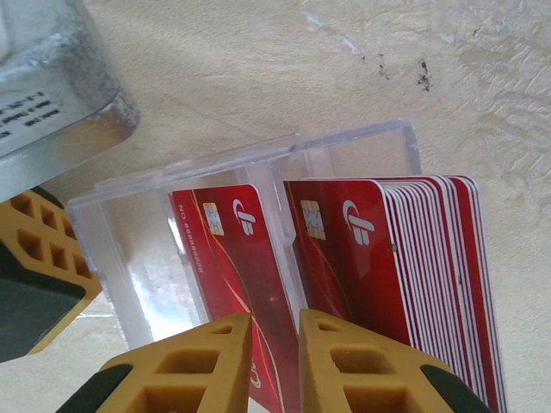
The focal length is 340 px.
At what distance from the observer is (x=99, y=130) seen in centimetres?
6.4

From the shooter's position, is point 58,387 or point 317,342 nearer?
point 317,342

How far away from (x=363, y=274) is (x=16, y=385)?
0.19 m

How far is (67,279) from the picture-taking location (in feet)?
0.37

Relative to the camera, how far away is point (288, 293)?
89 mm

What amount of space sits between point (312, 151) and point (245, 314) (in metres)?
0.08

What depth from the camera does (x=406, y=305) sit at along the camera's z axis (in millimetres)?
70

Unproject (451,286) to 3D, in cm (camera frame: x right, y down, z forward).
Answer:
(3.7, 1.7, 7.1)

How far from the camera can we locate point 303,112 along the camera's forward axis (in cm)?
14.0

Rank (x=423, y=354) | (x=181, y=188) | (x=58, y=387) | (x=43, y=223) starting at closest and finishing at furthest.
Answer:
(x=423, y=354), (x=43, y=223), (x=181, y=188), (x=58, y=387)

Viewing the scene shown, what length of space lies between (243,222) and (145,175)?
73 millimetres

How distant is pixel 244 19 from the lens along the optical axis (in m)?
0.13

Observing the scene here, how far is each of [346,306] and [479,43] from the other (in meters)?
0.12

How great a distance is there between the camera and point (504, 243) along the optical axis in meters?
0.15

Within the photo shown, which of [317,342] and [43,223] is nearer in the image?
[317,342]

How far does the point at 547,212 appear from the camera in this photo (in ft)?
0.48

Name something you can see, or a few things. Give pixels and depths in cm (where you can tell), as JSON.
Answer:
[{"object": "clear divider", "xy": [276, 213]}, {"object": "credit cards", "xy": [430, 259], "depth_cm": 7.0}]

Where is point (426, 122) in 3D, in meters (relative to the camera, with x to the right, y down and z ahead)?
(0.063, -0.034, 0.139)
